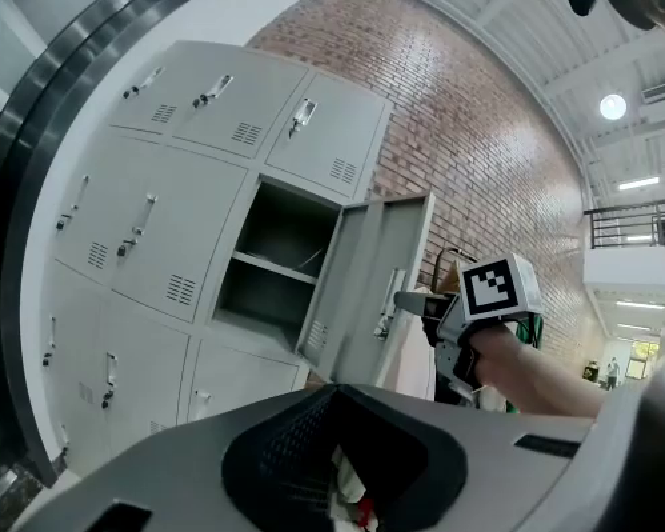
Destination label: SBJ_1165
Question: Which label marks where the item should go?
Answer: The item should go to SBJ_1165.

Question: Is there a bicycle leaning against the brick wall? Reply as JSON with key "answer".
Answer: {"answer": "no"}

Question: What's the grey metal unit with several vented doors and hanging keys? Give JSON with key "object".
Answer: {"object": "locker cabinet"}

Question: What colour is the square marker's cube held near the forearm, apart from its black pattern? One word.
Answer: White

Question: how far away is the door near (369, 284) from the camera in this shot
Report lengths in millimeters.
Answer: 386

